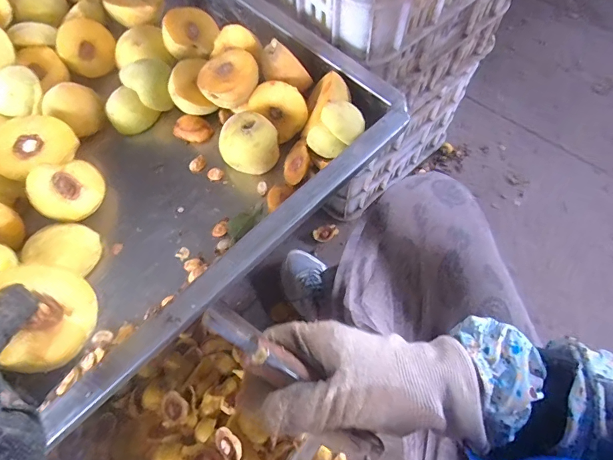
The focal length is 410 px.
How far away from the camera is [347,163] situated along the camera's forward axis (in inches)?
14.97

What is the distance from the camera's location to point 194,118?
0.463 meters

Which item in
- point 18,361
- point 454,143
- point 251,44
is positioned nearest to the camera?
point 18,361

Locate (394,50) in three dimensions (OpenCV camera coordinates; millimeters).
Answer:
(103, -210, 479)

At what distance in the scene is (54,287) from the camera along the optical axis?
284 millimetres

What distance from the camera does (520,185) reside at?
0.909m

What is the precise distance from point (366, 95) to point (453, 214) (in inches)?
6.91

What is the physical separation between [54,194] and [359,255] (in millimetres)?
306

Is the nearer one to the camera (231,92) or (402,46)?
(231,92)

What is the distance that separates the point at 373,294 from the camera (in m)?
0.413

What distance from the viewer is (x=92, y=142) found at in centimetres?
47.1

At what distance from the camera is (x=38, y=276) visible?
28.2 centimetres

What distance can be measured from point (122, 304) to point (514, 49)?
116.8 centimetres

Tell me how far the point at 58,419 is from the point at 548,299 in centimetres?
81.0

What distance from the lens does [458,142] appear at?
0.960 meters

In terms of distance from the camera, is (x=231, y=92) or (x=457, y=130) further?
(x=457, y=130)

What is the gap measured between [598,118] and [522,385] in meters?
1.008

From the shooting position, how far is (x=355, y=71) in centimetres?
44.5

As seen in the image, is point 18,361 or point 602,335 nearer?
point 18,361

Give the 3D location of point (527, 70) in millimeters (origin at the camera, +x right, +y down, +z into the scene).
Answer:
(584, -422, 1087)

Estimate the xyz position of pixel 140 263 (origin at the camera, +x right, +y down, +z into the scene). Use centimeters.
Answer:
(-16.3, 3.3, 40.6)

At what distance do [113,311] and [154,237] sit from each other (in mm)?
80

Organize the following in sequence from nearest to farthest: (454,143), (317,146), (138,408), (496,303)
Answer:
(496,303)
(317,146)
(138,408)
(454,143)
